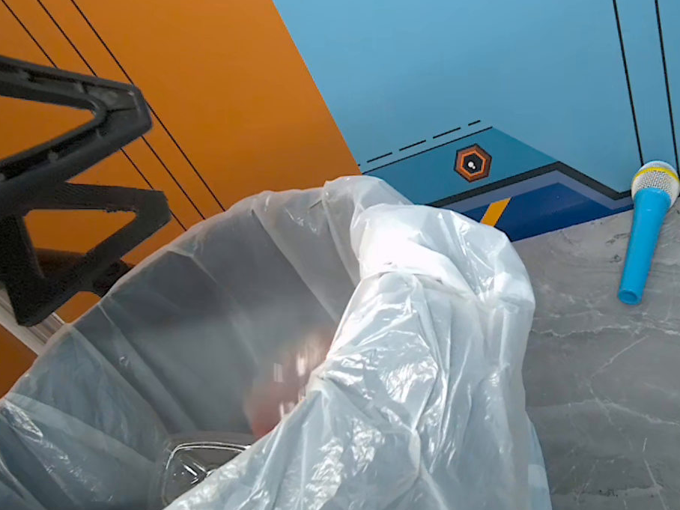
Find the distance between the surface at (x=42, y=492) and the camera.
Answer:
285 millimetres
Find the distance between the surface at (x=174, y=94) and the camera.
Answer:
648 millimetres
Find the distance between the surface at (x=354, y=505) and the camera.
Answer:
158 millimetres
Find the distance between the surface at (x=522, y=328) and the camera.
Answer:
184 millimetres
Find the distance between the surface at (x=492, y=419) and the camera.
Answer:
167 millimetres
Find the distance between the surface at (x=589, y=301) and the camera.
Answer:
477 millimetres
